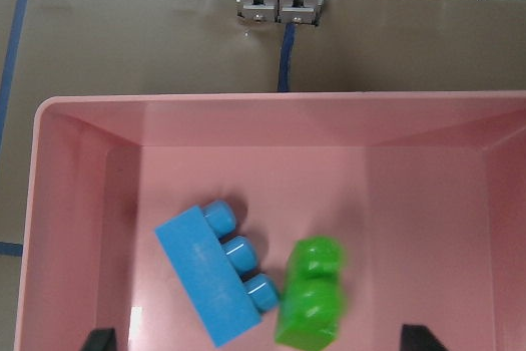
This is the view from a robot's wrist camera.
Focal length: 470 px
If this image were shown on a transparent display and viewed from its front, is the green block at (309,295) to the right or left of the light-blue block at (213,276)? Answer: right
Would it be a mistake to describe the green block at (309,295) as being to the left of the light-blue block at (213,276) in this photo? Answer: yes
To slide the pink box at (68,251) away from the centre of the photo, which side of it should you push on, left or right? Answer: right
